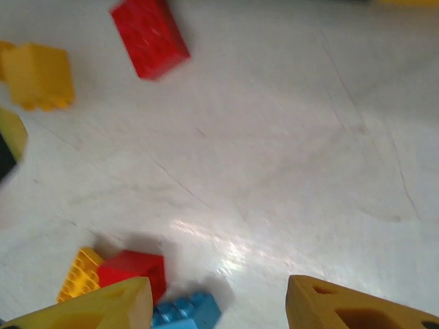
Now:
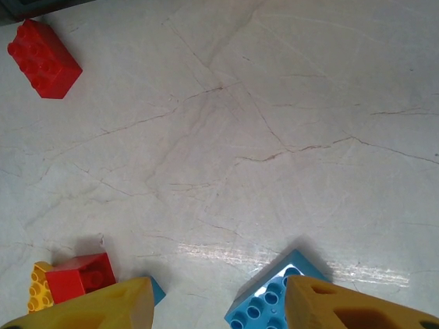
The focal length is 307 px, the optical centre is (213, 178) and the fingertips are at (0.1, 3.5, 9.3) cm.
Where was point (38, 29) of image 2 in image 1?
out of view
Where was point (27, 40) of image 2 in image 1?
[140, 8]
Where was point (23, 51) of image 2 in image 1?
[130, 18]
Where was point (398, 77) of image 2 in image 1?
out of view
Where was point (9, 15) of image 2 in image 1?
out of view
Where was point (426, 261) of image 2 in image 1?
out of view
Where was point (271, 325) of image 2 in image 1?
out of view
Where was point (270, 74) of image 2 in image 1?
[429, 133]
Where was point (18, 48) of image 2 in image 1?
[125, 13]
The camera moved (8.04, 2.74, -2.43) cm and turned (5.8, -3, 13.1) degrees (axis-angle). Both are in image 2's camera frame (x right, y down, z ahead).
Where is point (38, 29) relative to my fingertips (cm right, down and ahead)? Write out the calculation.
Same point in image 1: out of view, so can't triangulate
Depth by eye ≈ 22.0 cm
Right of the camera ≈ -12.7 cm
Down from the camera ≈ -10.8 cm
Offset = (right, down, depth) − fingertips = (-12.7, -10.8, 22.0) − (0.1, 3.5, 9.3) = (-12.8, -14.3, 12.7) cm
Between the fingers? no
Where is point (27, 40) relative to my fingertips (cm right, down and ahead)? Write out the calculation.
Same point in image 1: (140, 8)
Lens distortion: small
With the camera's turn undone = (140, 8) rotated by (-5.8, 3, -13.1) degrees = (129, 66)
Shift in x = 129 − 27 = 102 px
Pixels from centre = 129 − 213 = -84 px
Depth = (focal length × move right − pixels from centre × move ahead) ÷ shift = (307 × 8.04 − (-84) × (-2.43)) ÷ 102 = (2468.28 − 204.12) ÷ 102 = 2264.16 ÷ 102 = 22.2 cm
Right of the camera = (x − centre x) × depth ÷ focal length = (27 − 213) × 22.2 ÷ 307 = -13.5 cm
Down from the camera = (y − centre y) × depth ÷ focal length = (40 − 178) × 22.2 ÷ 307 = -10.0 cm
Offset = (right, down, depth) − fingertips = (-13.5, -10.0, 22.2) − (0.1, 3.5, 9.3) = (-13.6, -13.5, 12.9) cm
Between the fingers? no
